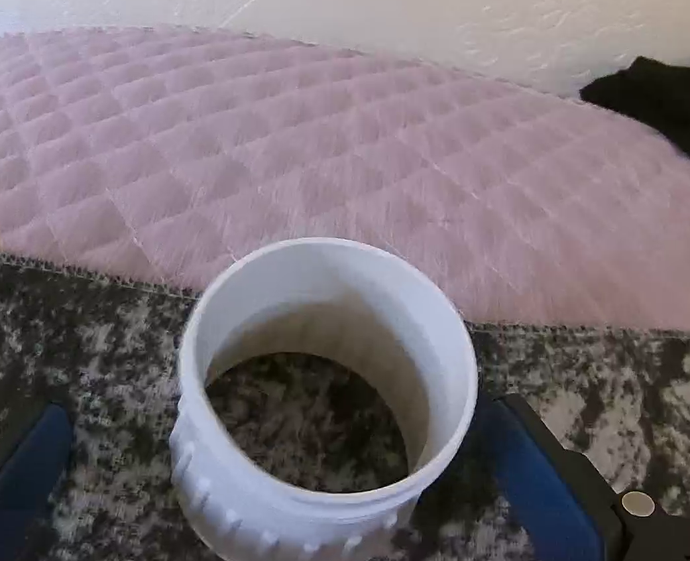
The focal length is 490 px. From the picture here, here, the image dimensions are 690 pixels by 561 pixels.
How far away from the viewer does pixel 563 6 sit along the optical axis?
0.959 feet

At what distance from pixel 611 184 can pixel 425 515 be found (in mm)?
181

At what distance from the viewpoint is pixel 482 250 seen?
0.168 metres

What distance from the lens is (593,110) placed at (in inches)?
10.43

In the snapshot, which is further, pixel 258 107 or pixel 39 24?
pixel 39 24

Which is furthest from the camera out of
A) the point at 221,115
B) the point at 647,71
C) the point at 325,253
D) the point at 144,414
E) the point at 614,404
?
the point at 647,71

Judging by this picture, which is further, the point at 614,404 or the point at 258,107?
the point at 258,107

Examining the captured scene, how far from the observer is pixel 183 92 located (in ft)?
0.690

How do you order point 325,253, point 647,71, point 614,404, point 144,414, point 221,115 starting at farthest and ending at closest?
point 647,71
point 221,115
point 614,404
point 144,414
point 325,253

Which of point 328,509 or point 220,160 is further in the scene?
point 220,160

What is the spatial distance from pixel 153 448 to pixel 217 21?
326mm

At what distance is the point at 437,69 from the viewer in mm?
263

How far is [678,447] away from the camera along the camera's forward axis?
0.124 meters

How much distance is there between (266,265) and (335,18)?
29.9cm

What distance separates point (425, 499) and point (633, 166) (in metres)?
0.211

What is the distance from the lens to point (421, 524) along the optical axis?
10.6 centimetres

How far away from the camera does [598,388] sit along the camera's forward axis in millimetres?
134

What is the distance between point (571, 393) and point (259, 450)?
8.9 centimetres

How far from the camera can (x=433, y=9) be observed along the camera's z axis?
0.309 metres

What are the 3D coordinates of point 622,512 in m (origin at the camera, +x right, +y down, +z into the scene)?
(0.045, 0.036, 0.063)

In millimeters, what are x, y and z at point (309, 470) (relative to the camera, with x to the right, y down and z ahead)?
(-7, 44, 109)

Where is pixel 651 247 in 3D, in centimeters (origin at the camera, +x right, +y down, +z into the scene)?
(13.4, -1.2, 18.5)

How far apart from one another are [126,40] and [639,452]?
12.43 inches
